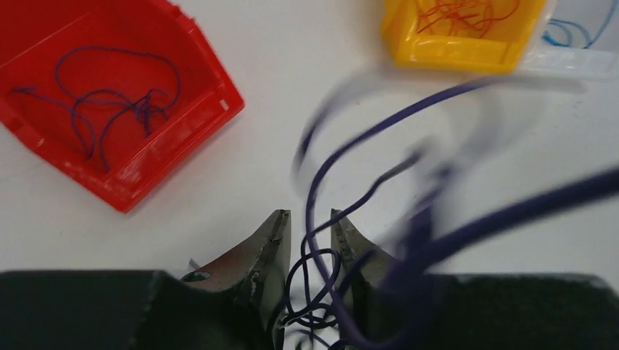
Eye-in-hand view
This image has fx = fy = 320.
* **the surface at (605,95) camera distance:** 351 millimeters
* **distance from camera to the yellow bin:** 285 millimeters
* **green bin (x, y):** not in this picture
